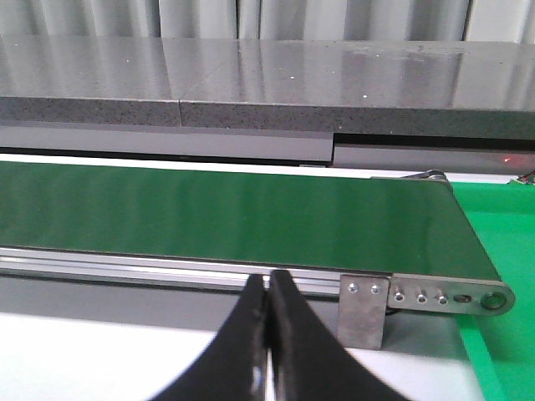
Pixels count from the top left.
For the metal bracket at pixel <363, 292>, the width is 3.3 centimeters.
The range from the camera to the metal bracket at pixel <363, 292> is 29.6 centimeters.
